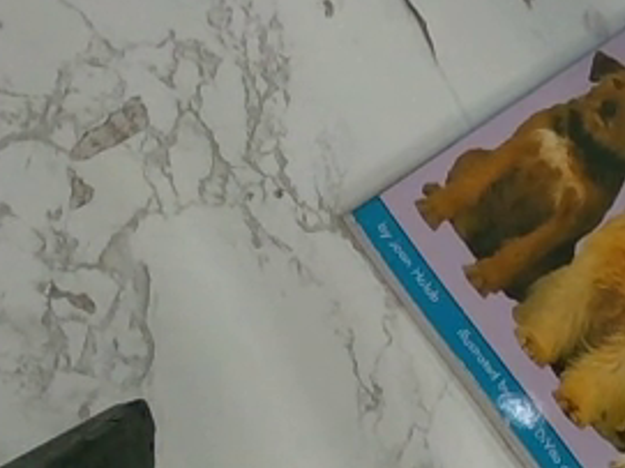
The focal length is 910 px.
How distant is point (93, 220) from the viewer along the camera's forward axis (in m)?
0.251

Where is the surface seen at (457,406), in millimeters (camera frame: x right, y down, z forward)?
(44, 53, 270)

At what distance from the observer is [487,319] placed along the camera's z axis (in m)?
0.277

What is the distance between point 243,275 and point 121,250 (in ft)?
0.111

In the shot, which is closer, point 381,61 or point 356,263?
point 356,263

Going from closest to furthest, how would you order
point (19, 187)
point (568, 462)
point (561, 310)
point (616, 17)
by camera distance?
point (19, 187) < point (568, 462) < point (561, 310) < point (616, 17)

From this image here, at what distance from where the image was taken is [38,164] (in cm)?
25.1

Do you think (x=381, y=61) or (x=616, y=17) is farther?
(x=616, y=17)

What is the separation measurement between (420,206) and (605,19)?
13.1 centimetres

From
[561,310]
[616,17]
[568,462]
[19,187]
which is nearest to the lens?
[19,187]

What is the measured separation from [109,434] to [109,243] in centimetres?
12.5

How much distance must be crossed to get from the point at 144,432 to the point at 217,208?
12.3 centimetres

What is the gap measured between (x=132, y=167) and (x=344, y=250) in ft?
0.214

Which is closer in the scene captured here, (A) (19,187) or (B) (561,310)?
(A) (19,187)

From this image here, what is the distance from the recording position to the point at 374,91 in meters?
0.299

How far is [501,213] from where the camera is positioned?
0.964 feet

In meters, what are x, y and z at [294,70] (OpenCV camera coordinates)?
(-0.005, -0.051, 0.290)

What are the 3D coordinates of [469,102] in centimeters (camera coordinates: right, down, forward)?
(5.4, -4.5, 31.2)

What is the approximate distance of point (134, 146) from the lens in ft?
0.860

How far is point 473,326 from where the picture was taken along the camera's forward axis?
274mm

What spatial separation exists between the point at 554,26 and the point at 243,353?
180 millimetres

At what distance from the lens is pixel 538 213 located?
0.983 feet

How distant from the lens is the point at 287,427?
249 millimetres
